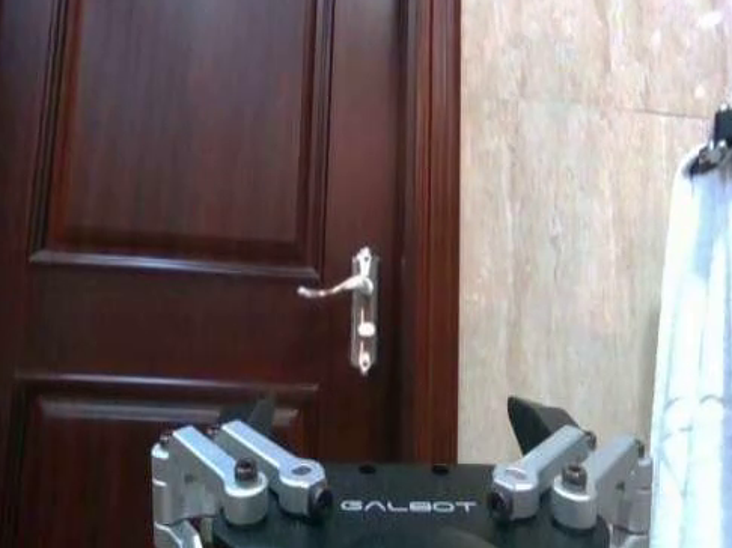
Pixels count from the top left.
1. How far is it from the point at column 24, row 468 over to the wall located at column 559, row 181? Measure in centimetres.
approx 82.6 centimeters
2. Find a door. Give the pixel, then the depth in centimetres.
column 181, row 107, 76.4 centimeters
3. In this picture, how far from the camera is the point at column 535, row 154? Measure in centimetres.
The depth is 70.9 centimeters.
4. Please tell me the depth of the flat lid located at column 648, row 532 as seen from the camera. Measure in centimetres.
I can't spot any flat lid.
